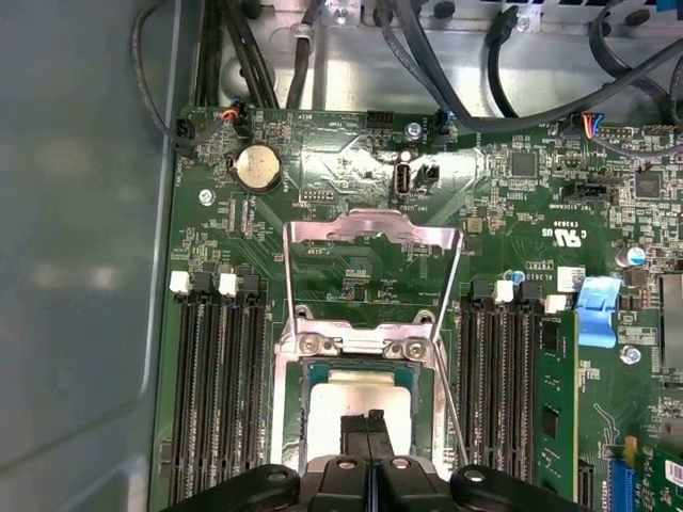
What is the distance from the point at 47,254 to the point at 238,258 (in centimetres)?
8.3

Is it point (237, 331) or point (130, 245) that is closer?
point (130, 245)

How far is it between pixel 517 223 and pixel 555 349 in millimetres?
59

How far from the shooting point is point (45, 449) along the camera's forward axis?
122 mm

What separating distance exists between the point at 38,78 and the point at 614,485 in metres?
0.256

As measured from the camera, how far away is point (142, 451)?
7.10 inches

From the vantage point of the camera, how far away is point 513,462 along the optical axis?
18.2 cm

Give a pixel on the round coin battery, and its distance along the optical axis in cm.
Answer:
(255, 166), 19.1 cm

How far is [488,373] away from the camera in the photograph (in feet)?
0.606

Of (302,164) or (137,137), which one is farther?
(302,164)

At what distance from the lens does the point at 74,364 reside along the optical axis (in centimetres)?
13.3

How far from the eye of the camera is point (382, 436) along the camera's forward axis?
5.36 inches

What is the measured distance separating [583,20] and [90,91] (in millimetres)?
231

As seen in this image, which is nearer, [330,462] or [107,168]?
[330,462]

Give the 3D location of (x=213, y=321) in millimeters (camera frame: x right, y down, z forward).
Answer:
(-55, 27, 187)

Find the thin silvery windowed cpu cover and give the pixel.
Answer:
[375,229]

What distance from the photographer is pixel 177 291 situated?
17.8 cm

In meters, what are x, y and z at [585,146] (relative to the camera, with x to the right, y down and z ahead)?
(0.115, -0.053, 0.197)

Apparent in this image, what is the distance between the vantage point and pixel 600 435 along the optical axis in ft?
0.609
